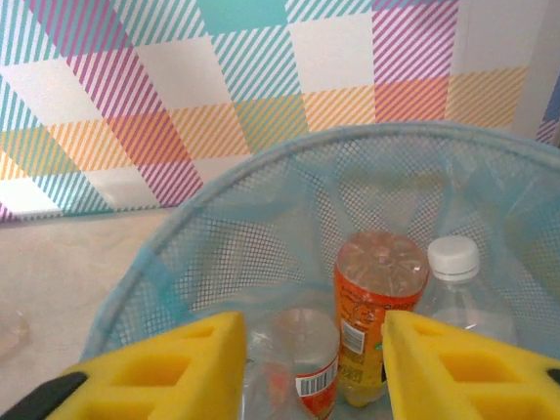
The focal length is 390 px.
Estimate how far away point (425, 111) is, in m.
0.486
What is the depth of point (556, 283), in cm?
22.7
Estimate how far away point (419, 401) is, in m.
0.066
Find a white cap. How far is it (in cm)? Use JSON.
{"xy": [452, 254], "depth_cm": 24.4}
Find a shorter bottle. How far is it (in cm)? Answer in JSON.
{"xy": [459, 300], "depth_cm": 24.7}
